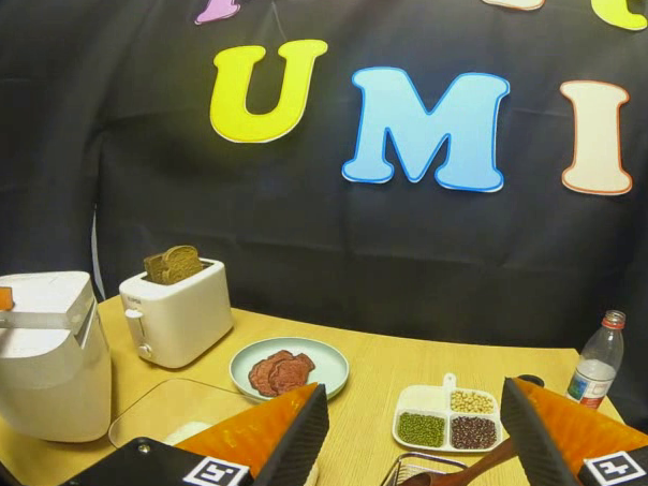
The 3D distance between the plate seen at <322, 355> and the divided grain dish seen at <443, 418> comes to 0.265 metres.
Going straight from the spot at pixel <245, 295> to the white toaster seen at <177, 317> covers 0.365 metres.
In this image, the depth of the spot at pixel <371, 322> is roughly 0.788 metres.
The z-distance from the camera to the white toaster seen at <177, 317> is 0.544 metres.
